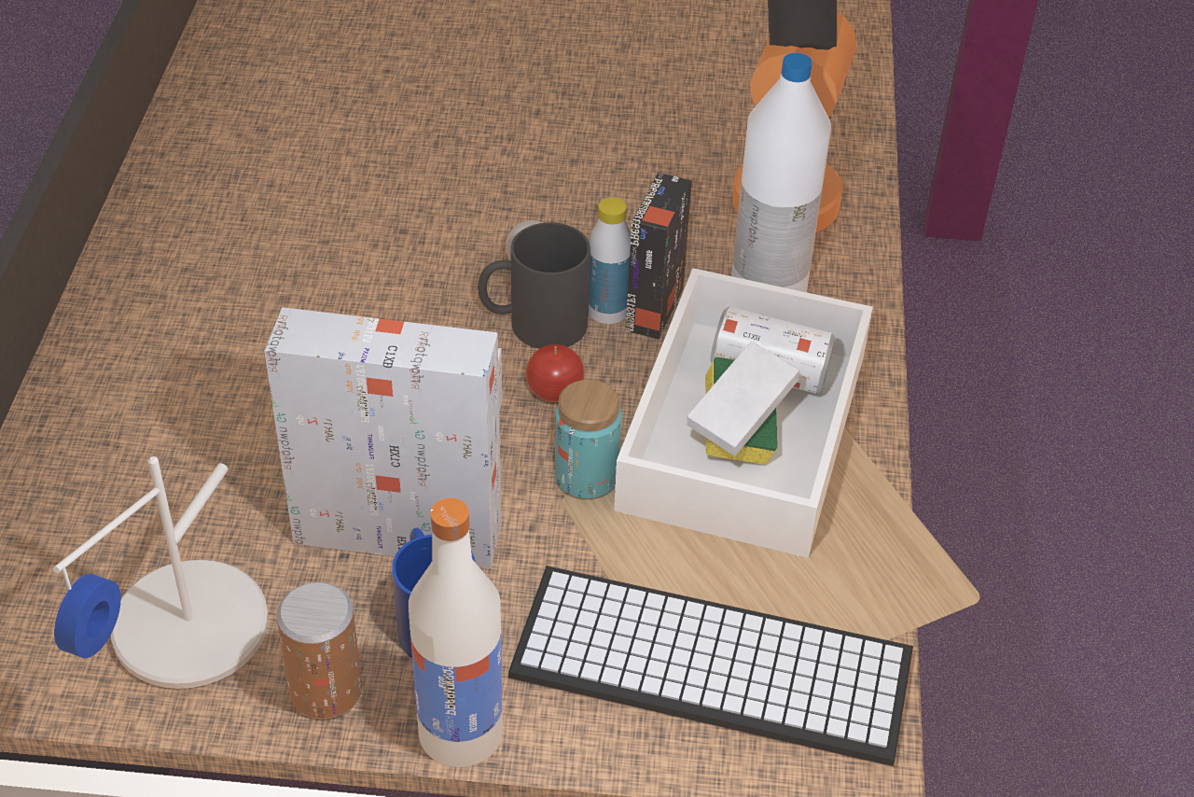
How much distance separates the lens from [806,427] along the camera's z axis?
1.858 meters

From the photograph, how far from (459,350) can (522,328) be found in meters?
0.382

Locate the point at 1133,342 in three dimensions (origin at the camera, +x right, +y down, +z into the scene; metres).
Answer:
(1.006, -0.104, 3.293)

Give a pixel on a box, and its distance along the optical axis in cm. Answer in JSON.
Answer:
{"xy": [384, 428], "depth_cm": 159.4}

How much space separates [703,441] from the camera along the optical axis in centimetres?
184.0

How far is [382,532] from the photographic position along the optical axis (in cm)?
170.0

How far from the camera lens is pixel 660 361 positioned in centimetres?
181.9

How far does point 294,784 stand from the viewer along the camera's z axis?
2580 millimetres

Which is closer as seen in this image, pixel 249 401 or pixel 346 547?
pixel 346 547

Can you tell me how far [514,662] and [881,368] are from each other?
22.30 inches

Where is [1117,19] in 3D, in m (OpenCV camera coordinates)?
(1.201, -0.876, 4.059)

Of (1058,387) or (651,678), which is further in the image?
(1058,387)

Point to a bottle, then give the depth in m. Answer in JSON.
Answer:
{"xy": [456, 647], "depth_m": 1.433}

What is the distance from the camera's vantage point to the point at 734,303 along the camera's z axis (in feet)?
6.331

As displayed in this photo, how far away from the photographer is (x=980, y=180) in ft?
11.080

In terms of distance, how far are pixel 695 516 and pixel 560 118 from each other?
694 mm

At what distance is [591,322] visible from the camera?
1969 millimetres

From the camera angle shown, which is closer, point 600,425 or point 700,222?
point 600,425

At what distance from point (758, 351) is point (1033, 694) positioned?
46.29 inches
